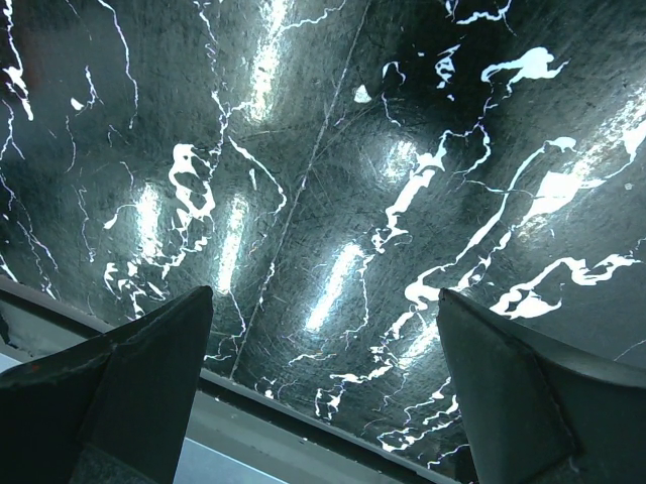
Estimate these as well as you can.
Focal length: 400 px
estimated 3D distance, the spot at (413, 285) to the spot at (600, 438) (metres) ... 0.135
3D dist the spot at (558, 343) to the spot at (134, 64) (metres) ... 0.179
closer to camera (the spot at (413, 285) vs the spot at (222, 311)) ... spot at (413, 285)
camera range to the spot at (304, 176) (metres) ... 0.173
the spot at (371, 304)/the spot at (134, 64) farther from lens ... spot at (371, 304)
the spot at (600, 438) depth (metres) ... 0.061
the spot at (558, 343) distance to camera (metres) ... 0.091
